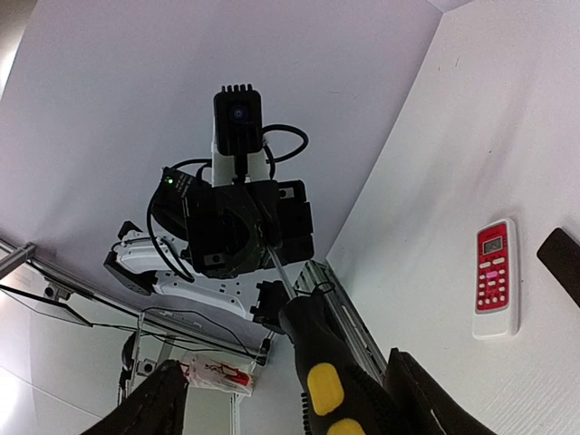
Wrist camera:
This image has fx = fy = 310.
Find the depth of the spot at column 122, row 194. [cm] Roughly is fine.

66 cm

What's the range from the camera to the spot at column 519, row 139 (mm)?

312 mm

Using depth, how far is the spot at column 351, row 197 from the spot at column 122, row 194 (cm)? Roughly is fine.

54 cm

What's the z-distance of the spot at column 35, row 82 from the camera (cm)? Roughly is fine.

54 cm

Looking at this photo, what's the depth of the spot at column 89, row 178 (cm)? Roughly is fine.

64 cm

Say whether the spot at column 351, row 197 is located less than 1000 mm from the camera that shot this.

yes

